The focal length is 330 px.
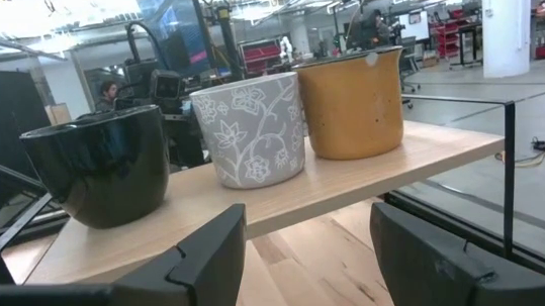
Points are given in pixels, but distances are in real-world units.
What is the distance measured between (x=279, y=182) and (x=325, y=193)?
2.08 inches

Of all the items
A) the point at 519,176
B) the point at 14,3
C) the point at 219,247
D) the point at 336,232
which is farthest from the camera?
the point at 14,3

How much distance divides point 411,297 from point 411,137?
0.30m

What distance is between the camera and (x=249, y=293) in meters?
0.38

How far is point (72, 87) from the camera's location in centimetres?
391.0

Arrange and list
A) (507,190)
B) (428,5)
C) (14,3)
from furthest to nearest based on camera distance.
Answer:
(428,5), (14,3), (507,190)

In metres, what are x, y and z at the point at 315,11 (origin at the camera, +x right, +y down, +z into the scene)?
(0.558, -1.816, 4.208)

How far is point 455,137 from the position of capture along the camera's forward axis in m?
0.33

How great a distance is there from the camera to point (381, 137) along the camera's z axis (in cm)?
31.2

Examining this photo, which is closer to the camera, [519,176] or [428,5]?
[519,176]

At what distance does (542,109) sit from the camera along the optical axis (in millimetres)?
3257

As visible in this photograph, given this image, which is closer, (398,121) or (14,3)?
(398,121)

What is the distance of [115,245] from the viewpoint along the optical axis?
23.9cm

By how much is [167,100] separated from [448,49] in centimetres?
500.1

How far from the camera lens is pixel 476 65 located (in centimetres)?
468.0

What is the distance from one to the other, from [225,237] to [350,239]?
1.298 ft

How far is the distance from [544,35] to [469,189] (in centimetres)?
370.8

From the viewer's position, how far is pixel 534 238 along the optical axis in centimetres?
160.9

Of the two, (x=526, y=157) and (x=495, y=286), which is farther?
(x=526, y=157)

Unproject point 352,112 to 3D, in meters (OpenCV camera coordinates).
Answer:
(0.074, -0.038, 0.305)

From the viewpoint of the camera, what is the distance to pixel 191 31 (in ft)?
3.23

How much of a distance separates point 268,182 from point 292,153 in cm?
3.4

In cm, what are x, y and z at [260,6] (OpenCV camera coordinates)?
(-15.1, -182.2, 408.5)
